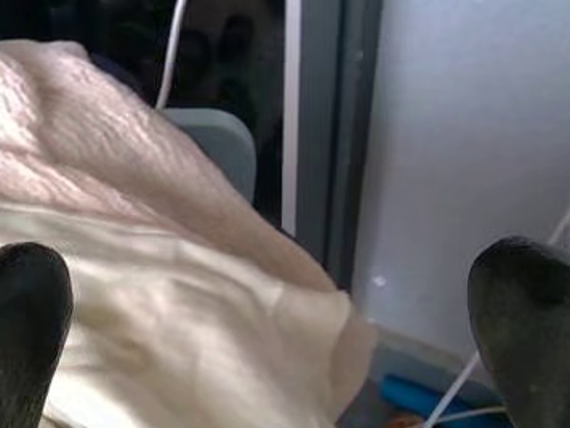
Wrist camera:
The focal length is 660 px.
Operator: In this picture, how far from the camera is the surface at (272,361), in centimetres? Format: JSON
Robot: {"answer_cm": 21.2}
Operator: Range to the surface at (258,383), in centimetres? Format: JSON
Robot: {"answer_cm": 19.7}
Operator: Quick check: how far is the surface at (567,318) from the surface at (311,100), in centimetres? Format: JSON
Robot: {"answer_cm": 74.6}
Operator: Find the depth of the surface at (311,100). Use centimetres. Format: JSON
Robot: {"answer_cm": 80.9}
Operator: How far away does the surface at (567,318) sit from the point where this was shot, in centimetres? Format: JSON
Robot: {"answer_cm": 7.8}
